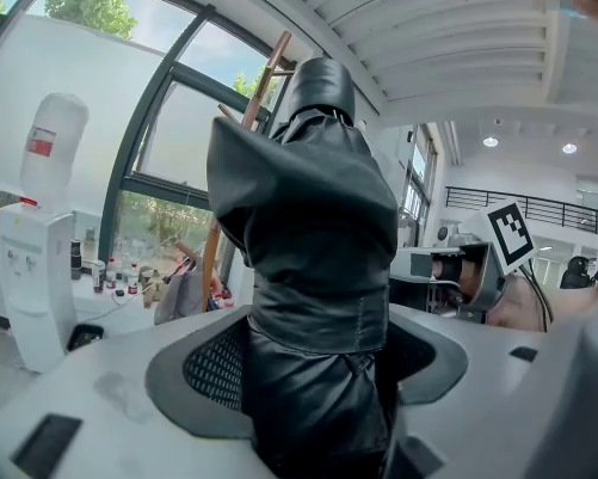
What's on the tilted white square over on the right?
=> a black and white marker pattern
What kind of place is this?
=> It's a bright indoor workspace or lab with large windows and a high white ceiling.
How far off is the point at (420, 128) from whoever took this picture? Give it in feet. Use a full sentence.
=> The estimated depth of the point at (420, 128) from the camera is 12.6 feet.
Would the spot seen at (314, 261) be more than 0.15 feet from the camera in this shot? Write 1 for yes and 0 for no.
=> 1
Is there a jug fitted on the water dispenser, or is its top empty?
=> a jug is fitted
